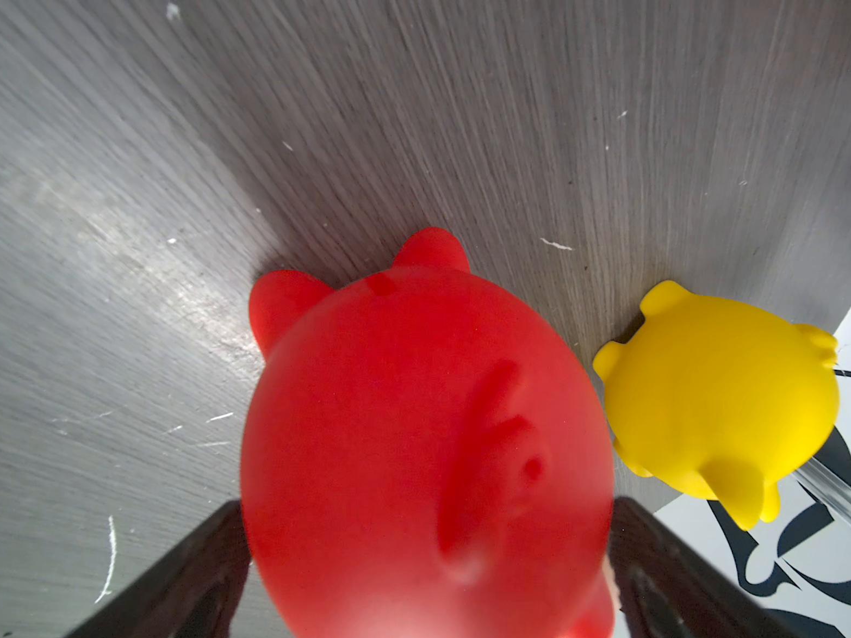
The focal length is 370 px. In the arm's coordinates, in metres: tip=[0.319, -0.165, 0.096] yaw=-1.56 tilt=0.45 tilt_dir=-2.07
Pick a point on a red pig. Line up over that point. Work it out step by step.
Red pig: pixel (428, 472)
Where the gripper would land: (345, 320)
Offset right in the image ≈ -0.001 m
Offset up in the image ≈ 0.032 m, after correcting for the viewing angle (in raw pixels, the point is below the landing spot)
Image right, in the arm's axes = (cos(yaw), sin(yaw)) = (cos(-1.56), sin(-1.56)) = (0.011, -1.000)
Image up, in the arm's axes = (-sin(yaw), cos(yaw)) = (1.000, 0.011)
Move = offset right * image right + offset up * image up = -0.001 * (0.011, -1.000) + 0.032 * (1.000, 0.011) = (0.032, 0.001) m
Target = tip + move = (0.319, -0.165) + (0.032, 0.001) = (0.351, -0.164) m
Distance to move = sqrt(0.032^2 + 0.001^2) = 0.032 m
Lined up to begin with (within 0.02 m)? 0.032 >= 0.02, so no
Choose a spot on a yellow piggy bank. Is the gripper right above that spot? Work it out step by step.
Yellow piggy bank: pixel (721, 390)
Where the gripper would land: (345, 320)
Offset right in the image ≈ 0.171 m
Offset up in the image ≈ -0.046 m
Image right, in the arm's axes = (cos(yaw), sin(yaw)) = (cos(-1.56), sin(-1.56)) = (0.011, -1.000)
Image up, in the arm's axes = (-sin(yaw), cos(yaw)) = (1.000, 0.011)
Move = offset right * image right + offset up * image up = 0.171 * (0.011, -1.000) + (-0.046) * (1.000, 0.011) = (-0.044, -0.172) m
Target = tip + move = (0.319, -0.165) + (-0.044, -0.172) = (0.275, -0.337) m
Distance to move = sqrt((-0.044)^2 + (-0.172)^2) = 0.178 m
Lined up (within 0.02 m)? 0.178 >= 0.02, so no
